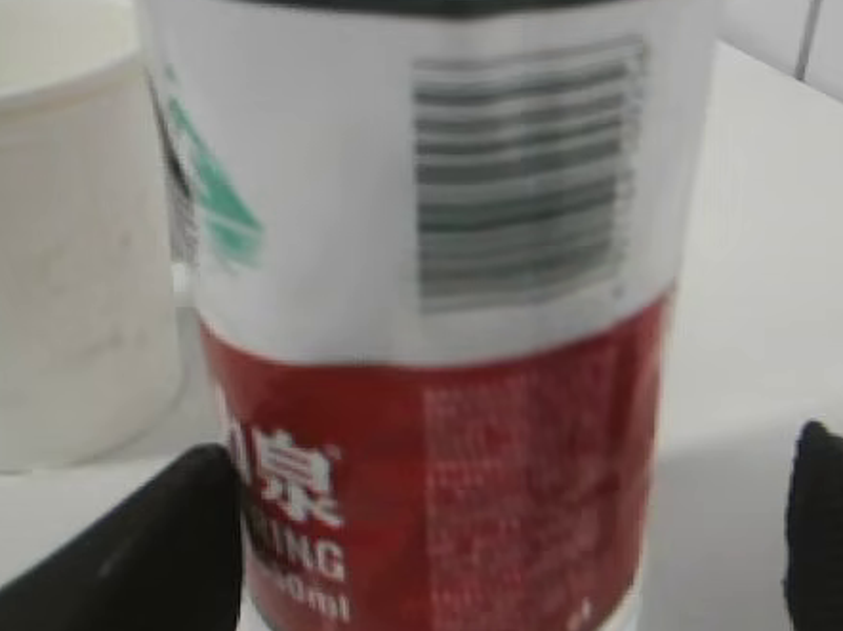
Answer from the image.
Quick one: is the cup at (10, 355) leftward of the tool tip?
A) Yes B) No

A

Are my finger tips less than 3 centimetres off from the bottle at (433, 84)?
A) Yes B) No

B

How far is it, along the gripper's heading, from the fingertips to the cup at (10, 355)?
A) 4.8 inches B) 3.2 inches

B

